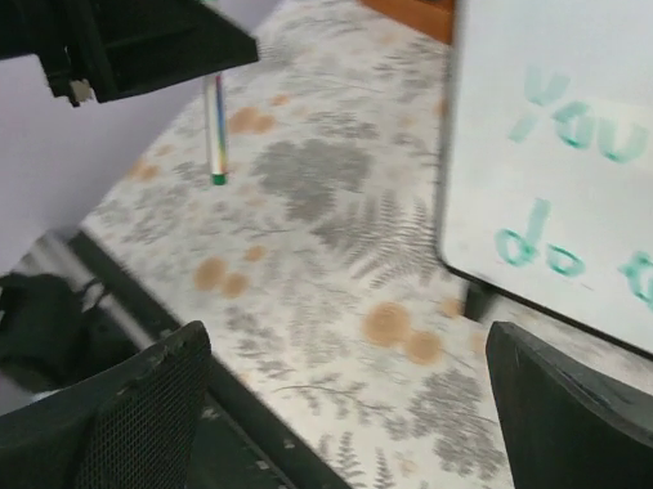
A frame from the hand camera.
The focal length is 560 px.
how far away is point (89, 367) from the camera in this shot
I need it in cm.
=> 50.2 cm
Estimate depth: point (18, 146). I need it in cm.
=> 71.4 cm
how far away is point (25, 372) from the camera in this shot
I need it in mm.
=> 453 mm
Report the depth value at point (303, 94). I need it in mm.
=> 675 mm
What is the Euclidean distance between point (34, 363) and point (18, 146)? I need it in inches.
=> 14.7 in
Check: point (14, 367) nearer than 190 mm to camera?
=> no
